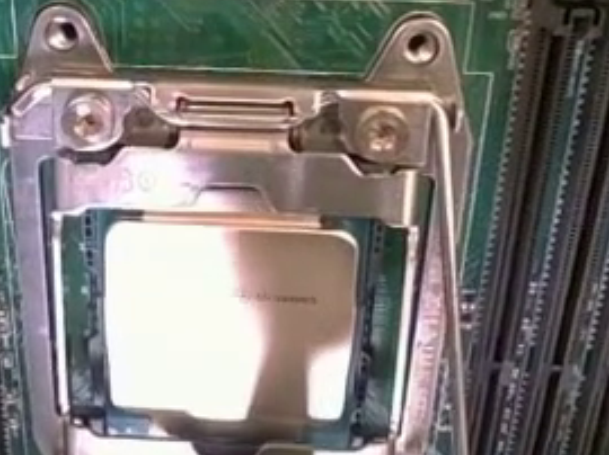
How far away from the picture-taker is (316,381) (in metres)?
0.16

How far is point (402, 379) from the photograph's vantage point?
0.534 feet

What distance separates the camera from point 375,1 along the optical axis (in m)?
0.14

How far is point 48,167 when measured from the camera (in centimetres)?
14.4

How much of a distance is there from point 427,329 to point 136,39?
0.07m

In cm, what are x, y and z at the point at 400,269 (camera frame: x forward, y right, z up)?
(15.3, 1.6, -0.7)

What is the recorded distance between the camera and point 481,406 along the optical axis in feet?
0.54

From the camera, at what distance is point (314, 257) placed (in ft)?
0.49

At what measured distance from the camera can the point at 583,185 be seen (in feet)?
0.49

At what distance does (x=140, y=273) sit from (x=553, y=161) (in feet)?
0.23

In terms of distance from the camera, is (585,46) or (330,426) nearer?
(585,46)

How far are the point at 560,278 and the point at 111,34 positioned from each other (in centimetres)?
8.5

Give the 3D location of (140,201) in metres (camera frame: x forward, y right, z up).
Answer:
(0.144, -0.027, 0.004)

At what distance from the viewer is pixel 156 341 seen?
15.4cm

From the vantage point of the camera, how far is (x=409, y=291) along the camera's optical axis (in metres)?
0.16

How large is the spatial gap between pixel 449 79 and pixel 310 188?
0.03 m

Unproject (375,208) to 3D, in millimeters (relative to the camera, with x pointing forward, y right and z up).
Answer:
(146, 11, 3)

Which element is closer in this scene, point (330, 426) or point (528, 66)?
point (528, 66)
